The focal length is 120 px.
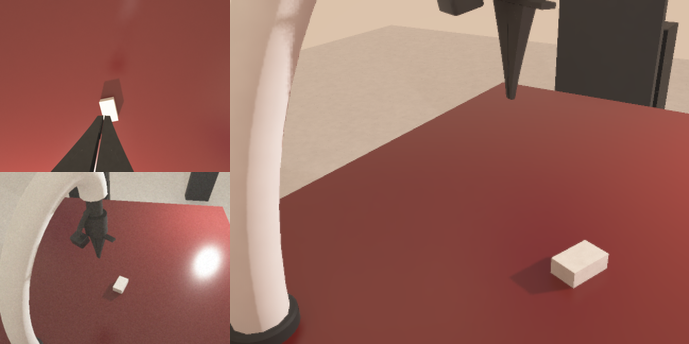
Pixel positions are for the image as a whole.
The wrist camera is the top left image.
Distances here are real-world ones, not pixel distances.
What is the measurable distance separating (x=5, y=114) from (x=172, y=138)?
546mm

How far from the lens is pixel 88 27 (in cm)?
33.5

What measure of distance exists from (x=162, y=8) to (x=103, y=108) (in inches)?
12.23

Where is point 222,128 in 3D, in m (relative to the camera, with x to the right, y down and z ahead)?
(0.340, 0.134, 0.388)

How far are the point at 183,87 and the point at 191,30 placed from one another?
158 millimetres

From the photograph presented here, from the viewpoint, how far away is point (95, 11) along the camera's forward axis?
32.5 centimetres

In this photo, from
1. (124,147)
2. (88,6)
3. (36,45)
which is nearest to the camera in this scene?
(88,6)

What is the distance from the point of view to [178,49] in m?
0.340

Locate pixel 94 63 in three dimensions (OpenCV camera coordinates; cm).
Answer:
(-5.7, -6.5, 35.5)

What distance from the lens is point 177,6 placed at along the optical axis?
31.7 cm

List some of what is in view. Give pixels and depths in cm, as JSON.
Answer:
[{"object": "block", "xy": [109, 108], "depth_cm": 35.8}]

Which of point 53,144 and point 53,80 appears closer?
point 53,80

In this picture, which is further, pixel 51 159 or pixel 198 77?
pixel 51 159

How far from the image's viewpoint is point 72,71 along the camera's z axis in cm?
36.2

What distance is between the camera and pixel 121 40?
1.112ft

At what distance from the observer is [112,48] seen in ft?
1.130

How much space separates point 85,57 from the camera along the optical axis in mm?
352

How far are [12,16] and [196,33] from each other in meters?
0.498
